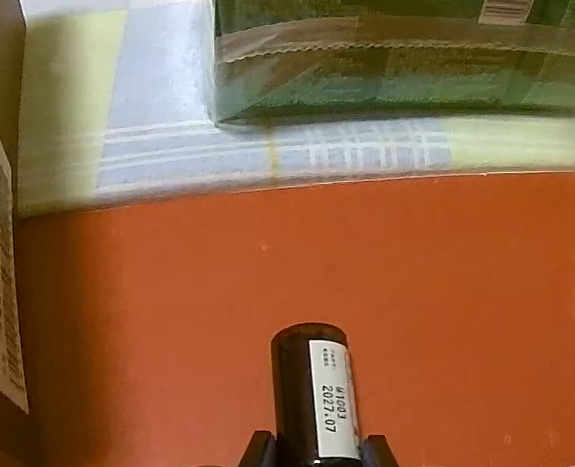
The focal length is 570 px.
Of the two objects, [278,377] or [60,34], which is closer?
[278,377]

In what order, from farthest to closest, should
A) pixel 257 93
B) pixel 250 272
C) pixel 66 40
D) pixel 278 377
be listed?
pixel 66 40, pixel 257 93, pixel 250 272, pixel 278 377

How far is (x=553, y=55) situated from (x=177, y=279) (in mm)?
186

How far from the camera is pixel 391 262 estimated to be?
8.28 inches

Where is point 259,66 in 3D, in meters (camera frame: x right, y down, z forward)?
(-0.011, -0.066, 0.217)

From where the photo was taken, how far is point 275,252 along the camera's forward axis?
0.211m

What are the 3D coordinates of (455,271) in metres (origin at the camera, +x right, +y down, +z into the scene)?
(0.063, 0.014, 0.209)

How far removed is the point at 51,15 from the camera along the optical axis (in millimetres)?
298

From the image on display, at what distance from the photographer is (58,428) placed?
0.546ft

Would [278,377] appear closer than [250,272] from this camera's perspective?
Yes

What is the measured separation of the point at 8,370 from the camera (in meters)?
0.152

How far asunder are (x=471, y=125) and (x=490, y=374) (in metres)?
0.122

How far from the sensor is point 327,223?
0.721 feet

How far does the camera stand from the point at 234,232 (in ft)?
0.708

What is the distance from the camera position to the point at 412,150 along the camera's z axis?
241mm

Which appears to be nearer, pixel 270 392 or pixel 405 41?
pixel 270 392

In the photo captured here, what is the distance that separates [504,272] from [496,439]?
68mm

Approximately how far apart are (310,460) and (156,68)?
0.204 m

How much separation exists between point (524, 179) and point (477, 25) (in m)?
0.073

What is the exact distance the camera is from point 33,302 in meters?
0.194

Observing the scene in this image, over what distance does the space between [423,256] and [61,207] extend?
14.4 cm

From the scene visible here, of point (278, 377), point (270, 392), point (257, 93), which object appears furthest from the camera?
point (257, 93)

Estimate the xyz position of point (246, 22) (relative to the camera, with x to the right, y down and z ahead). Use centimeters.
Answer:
(-1.6, -7.7, 19.9)
